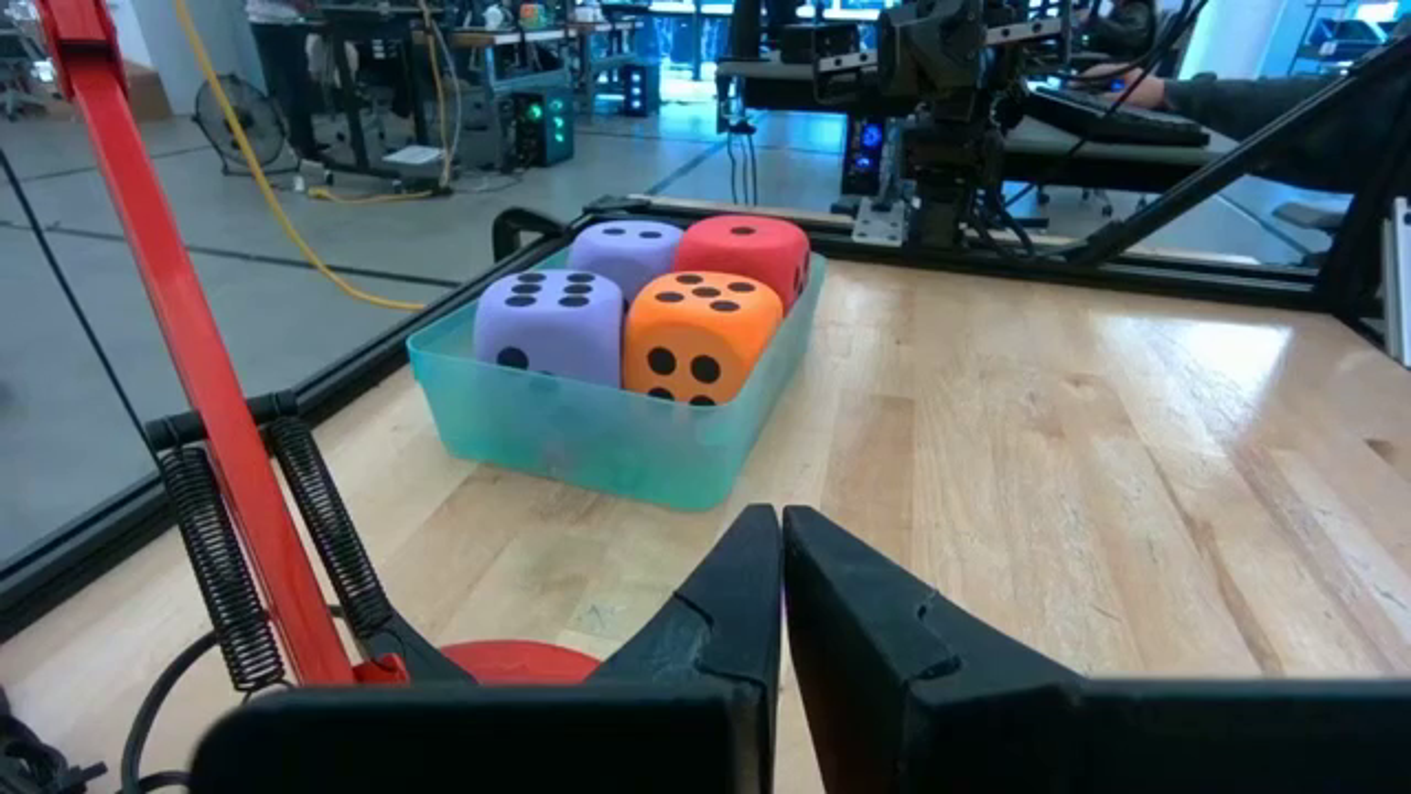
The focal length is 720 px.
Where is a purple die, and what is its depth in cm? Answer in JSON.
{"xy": [625, 250], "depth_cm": 46.9}
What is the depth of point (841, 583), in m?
0.077
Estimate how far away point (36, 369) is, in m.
2.114
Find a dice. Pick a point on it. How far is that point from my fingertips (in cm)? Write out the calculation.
Where the fingertips would meet: at (777, 528), depth ≈ 11.0 cm
Dice: at (702, 318), depth ≈ 37.3 cm
Ahead = object depth − fingertip depth = 37.3 − 11.0 = 26.3 cm
Right of the fingertips ≈ -1.5 cm
Down from the fingertips ≈ -6.3 cm
Straight-line distance = √(ahead² + right² + down²) = √(26.3² + (-1.5)² + (-6.3)²) = 27.1 cm
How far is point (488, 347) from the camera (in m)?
0.374
